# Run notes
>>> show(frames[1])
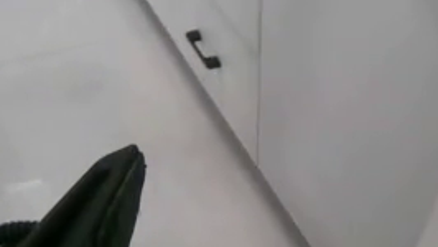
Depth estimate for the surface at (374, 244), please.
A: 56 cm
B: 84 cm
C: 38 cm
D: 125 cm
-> A: 56 cm
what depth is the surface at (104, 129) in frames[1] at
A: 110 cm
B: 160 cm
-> A: 110 cm
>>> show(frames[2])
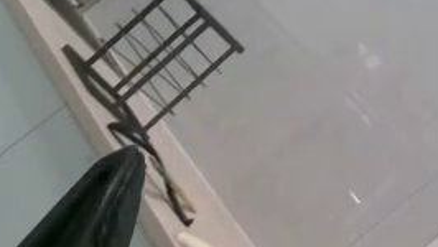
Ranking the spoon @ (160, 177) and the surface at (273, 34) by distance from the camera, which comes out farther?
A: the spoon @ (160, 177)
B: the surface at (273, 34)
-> B: the surface at (273, 34)
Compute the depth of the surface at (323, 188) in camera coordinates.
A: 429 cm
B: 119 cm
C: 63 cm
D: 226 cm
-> B: 119 cm
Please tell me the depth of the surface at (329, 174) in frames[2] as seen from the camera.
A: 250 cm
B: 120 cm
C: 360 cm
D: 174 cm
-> B: 120 cm
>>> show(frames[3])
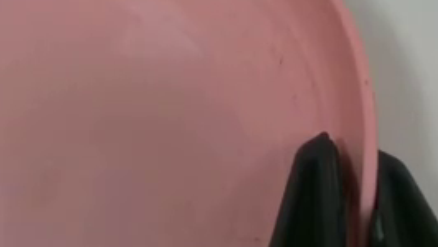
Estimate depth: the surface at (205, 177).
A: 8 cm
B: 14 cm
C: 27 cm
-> B: 14 cm
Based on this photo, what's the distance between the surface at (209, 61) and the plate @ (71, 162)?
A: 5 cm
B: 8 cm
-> A: 5 cm
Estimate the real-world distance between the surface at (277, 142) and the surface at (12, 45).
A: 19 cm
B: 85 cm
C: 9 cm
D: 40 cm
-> C: 9 cm
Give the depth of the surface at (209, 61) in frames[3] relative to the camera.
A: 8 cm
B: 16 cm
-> B: 16 cm
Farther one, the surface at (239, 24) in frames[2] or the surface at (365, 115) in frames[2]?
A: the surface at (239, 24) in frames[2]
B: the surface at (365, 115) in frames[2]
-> A: the surface at (239, 24) in frames[2]
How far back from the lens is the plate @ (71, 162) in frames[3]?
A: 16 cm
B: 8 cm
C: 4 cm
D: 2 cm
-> A: 16 cm
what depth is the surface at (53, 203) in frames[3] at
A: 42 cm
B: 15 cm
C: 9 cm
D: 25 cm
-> B: 15 cm
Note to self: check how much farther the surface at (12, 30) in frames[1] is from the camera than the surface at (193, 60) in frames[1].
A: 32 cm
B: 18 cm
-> A: 32 cm
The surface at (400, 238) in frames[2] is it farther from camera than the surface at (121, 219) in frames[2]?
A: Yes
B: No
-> A: Yes
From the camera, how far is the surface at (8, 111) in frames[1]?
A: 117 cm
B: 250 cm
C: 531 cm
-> A: 117 cm
